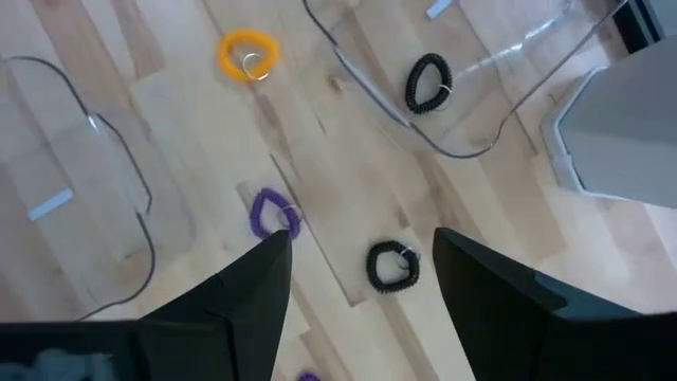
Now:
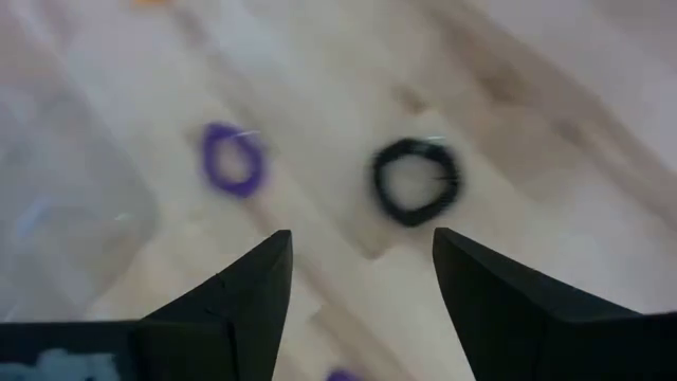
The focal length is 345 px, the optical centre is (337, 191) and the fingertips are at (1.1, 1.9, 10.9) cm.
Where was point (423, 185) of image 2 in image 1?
[394, 270]
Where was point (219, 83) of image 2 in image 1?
[279, 161]
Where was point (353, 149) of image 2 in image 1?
[359, 237]
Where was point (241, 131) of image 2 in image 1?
[286, 201]
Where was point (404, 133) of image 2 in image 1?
[393, 237]
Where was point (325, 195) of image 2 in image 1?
[333, 259]
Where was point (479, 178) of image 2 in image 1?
[425, 274]
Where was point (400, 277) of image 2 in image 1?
[365, 321]
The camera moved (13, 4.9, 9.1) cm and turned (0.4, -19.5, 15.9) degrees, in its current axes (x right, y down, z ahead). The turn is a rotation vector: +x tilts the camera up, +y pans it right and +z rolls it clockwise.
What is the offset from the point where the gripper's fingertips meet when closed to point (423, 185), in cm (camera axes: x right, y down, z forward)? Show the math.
Same point in image 1: (394, 270)
Lens distortion: small
Without the rotation = (394, 270) rotated by (-0.4, 19.5, -15.9) degrees = (550, 245)
Parallax in x = 550 - 423 = 127 px
Pixels from centre = 550 - 337 = 213 px
Depth = (focal length · move right - pixels from centre · move ahead) / parallax = (345 · 13 - 213 · 9.1) / 127 = (4485 - 1938.3) / 127 = 2546.7 / 127 = 20.1 cm
Right of the camera = (x - centre x) · depth / focal length = (423 - 337) · 20.1 / 345 = 5.0 cm
Down from the camera = (y - centre y) · depth / focal length = (185 - 191) · 20.1 / 345 = -0.3 cm
From the fingertips = (right, down, depth) - fingertips = (5.0, -0.3, 20.1) - (1.1, 1.9, 10.9) = (3.9, -2.2, 9.2) cm
Would closing now pinch that exact spot? no
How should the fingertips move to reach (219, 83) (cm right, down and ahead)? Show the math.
Same point in image 1: (279, 161)
Lens distortion: small
Without the rotation = (279, 161) rotated by (-0.4, 19.5, -15.9) degrees = (390, 164)
Parallax in x = 390 - 219 = 171 px
Pixels from centre = 390 - 337 = 53 px
Depth = (focal length · move right - pixels from centre · move ahead) / parallax = (345 · 13 - 53 · 9.1) / 171 = (4485 - 482.3) / 171 = 4002.7 / 171 = 23.4 cm
Right of the camera = (x - centre x) · depth / focal length = (219 - 337) · 23.4 / 345 = -8.0 cm
Down from the camera = (y - centre y) · depth / focal length = (83 - 191) · 23.4 / 345 = -7.3 cm
From the fingertips = (right, down, depth) - fingertips = (-8.0, -7.3, 23.4) - (1.1, 1.9, 10.9) = (-9.1, -9.2, 12.5) cm
Would closing now pinch that exact spot? no
